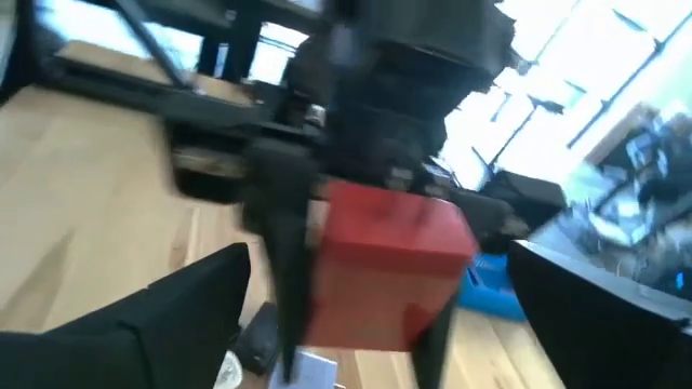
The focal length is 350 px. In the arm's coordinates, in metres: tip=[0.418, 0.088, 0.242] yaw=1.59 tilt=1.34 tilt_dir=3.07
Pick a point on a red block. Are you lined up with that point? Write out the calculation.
Red block: pixel (388, 269)
Going straight down, the gripper lands at: (387, 253)
Error right in the image ≈ 0.001 m
Error up in the image ≈ -0.006 m
Image right, in the arm's axes = (cos(yaw), sin(yaw)) = (cos(1.59), sin(1.59)) = (-0.019, 1.000)
Image up, in the arm's axes = (-sin(yaw), cos(yaw)) = (-1.000, -0.019)
Move = error right · image right + error up · image up = 0.001 · (-0.019, 1.000) + (-0.006) · (-1.000, -0.019) = (0.006, 0.001) m
New position = tip + move = (0.418, 0.088) + (0.006, 0.001) = (0.424, 0.089) m
Length of the move = √(0.006² + 0.001²) = 0.006 m
Lined up (within 0.02 m)? 0.006 < 0.02, so yes
